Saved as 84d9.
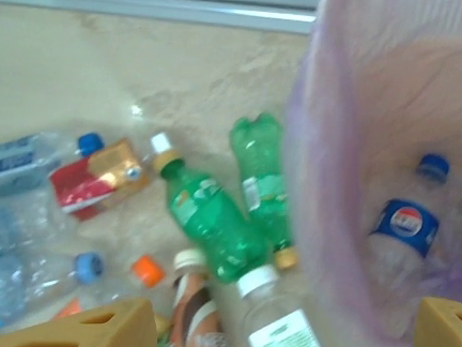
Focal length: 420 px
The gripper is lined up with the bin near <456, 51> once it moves 12.2 cm right and 1.0 cm up.
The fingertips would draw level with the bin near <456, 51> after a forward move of 24.0 cm.
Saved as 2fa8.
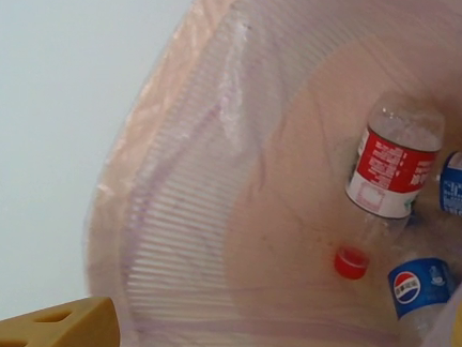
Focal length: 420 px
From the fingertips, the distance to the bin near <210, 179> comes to 23.5 cm.
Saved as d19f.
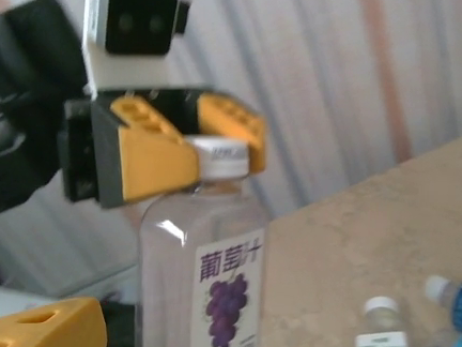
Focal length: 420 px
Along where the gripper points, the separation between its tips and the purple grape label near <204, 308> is 8.6 cm.
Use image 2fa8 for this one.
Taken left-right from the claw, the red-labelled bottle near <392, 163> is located 8.2 cm right.
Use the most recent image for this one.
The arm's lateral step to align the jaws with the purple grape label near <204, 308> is 4.0 cm left.
